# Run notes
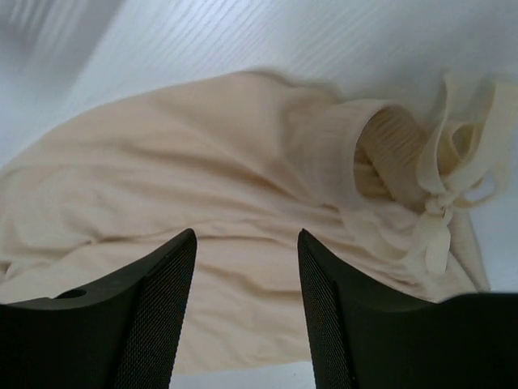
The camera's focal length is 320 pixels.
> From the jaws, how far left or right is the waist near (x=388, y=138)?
8.0 centimetres to the right
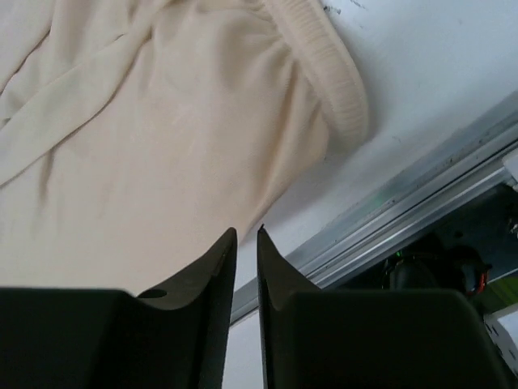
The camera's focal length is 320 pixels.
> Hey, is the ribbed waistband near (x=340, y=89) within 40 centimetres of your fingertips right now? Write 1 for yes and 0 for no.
1
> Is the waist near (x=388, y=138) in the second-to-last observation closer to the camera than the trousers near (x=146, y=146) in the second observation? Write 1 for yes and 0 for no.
1
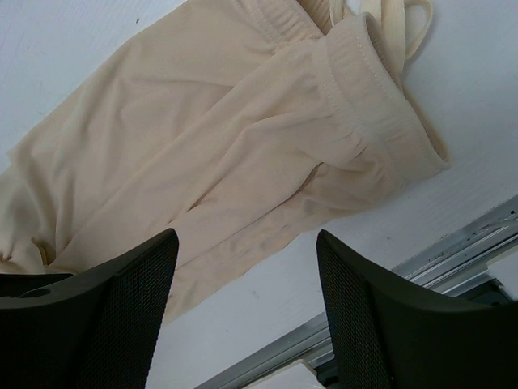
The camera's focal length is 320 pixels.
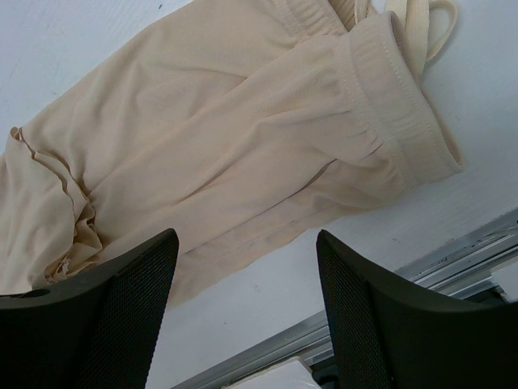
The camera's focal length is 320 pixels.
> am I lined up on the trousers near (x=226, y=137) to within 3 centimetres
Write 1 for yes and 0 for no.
0
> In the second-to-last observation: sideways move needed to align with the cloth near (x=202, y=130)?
4.3 centimetres to the left
